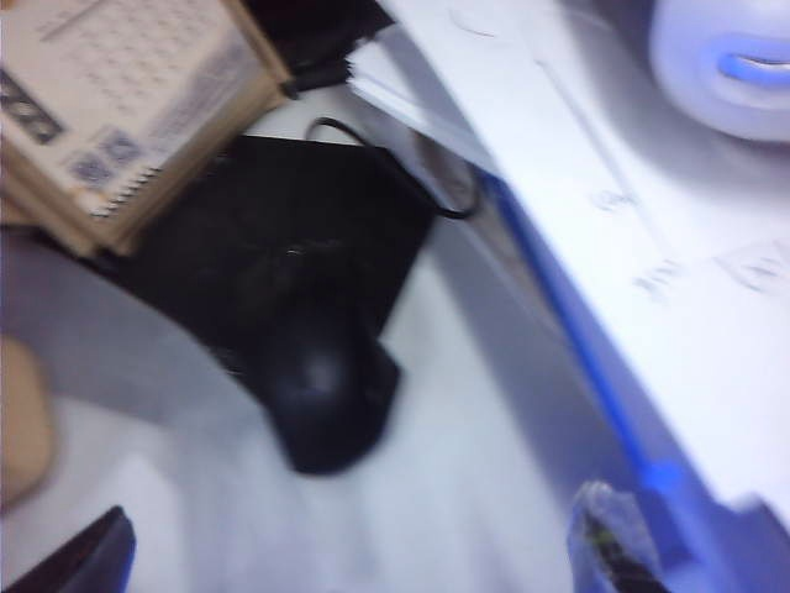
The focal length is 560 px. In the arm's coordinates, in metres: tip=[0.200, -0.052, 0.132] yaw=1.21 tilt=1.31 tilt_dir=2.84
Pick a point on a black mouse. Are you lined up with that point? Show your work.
Black mouse: at (324, 384)
Going straight down, the gripper lands: below the picture
Gap right in the picture ≈ -0.039 m
Gap up in the picture ≈ 0.085 m
Picture right, in the arm's axes = (cos(yaw), sin(yaw)) = (cos(1.21), sin(1.21)) = (0.353, 0.936)
Picture up, in the arm's axes = (-sin(yaw), cos(yaw)) = (-0.936, 0.353)
Move = gap right × picture right + gap up × picture up = -0.039 × (0.353, 0.936) + 0.085 × (-0.936, 0.353) = (-0.093, -0.006) m
Goal = tip + move = (0.200, -0.052) + (-0.093, -0.006) = (0.107, -0.058) m
Length of the move = √((-0.093)² + (-0.006)²) = 0.093 m
Lined up (within 0.02 m)? 0.093 ≥ 0.02, so no
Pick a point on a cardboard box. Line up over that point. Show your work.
Cardboard box: at (112, 100)
Going straight down, the gripper lands: below the picture
Gap right in the picture ≈ -0.174 m
Gap up in the picture ≈ 0.262 m
Picture right, in the arm's axes = (cos(yaw), sin(yaw)) = (cos(1.21), sin(1.21)) = (0.353, 0.936)
Picture up, in the arm's axes = (-sin(yaw), cos(yaw)) = (-0.936, 0.353)
Move = gap right × picture right + gap up × picture up = -0.174 × (0.353, 0.936) + 0.262 × (-0.936, 0.353) = (-0.307, -0.070) m
Goal = tip + move = (0.200, -0.052) + (-0.307, -0.070) = (-0.107, -0.122) m
Length of the move = √((-0.307)² + (-0.070)²) = 0.315 m
Lined up already (within 0.02 m)? 0.315 ≥ 0.02, so no
